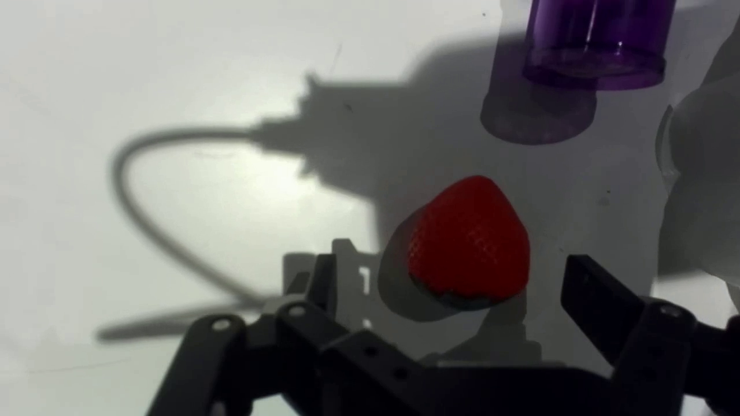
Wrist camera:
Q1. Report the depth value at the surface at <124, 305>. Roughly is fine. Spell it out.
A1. Nineteen centimetres

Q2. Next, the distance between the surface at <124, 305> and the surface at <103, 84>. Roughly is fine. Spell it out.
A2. Nine centimetres

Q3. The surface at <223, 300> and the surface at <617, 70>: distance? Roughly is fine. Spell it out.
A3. Eighteen centimetres

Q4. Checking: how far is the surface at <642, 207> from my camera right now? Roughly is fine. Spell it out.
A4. Nineteen centimetres

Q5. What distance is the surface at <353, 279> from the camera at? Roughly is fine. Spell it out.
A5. Nineteen centimetres

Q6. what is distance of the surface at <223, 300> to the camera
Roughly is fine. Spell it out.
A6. Nineteen centimetres

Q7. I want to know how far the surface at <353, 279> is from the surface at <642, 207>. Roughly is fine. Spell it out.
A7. Thirteen centimetres

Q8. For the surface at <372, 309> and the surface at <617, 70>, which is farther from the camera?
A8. The surface at <372, 309>

